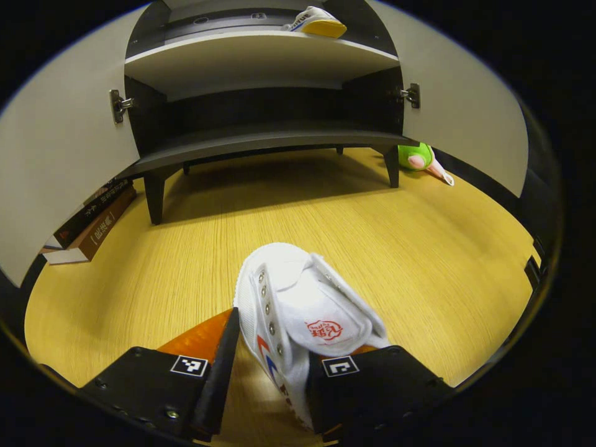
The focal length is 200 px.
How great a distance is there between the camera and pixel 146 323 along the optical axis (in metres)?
0.13

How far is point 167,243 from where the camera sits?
0.23m

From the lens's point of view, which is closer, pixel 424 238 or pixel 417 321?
pixel 417 321

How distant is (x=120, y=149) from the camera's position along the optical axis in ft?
0.48

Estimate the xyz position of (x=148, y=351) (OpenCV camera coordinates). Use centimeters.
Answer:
(-6.9, 7.1, 5.5)

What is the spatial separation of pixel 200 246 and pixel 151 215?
0.13 metres

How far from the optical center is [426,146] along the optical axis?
1.284ft

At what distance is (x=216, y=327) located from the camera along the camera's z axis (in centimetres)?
10.7

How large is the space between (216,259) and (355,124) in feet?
1.33

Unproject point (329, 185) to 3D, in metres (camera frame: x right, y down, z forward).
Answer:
(0.063, -0.082, 0.373)

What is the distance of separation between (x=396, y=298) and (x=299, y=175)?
333mm

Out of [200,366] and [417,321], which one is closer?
[200,366]

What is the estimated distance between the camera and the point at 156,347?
11.3cm

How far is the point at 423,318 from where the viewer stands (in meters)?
0.15

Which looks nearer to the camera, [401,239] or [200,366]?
[200,366]

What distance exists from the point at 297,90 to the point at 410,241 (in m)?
0.48

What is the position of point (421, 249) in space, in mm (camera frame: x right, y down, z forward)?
(167, 38, 227)

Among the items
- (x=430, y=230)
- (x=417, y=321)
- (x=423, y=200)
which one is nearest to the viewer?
(x=417, y=321)

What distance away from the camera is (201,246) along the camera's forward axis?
234 mm

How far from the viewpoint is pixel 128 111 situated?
0.14m

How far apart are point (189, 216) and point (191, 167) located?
1.006ft

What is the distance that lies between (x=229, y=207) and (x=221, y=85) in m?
0.35

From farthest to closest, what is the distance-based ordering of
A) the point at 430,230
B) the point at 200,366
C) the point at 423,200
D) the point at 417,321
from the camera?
1. the point at 423,200
2. the point at 430,230
3. the point at 417,321
4. the point at 200,366
